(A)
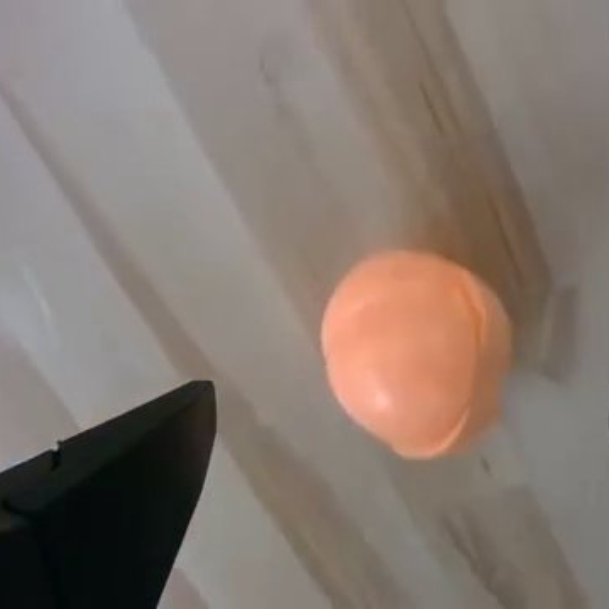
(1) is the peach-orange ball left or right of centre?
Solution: Right.
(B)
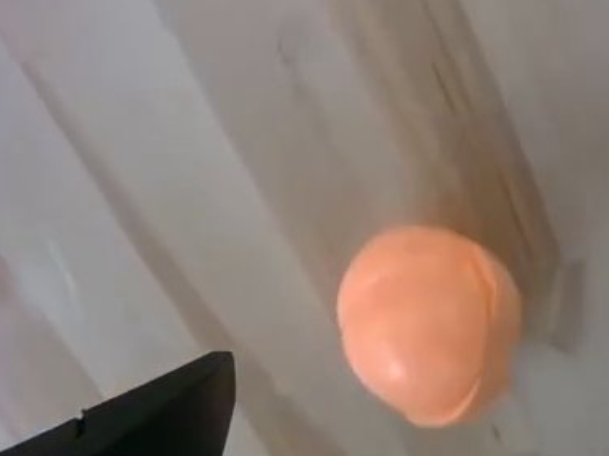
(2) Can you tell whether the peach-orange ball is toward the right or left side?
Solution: Right.
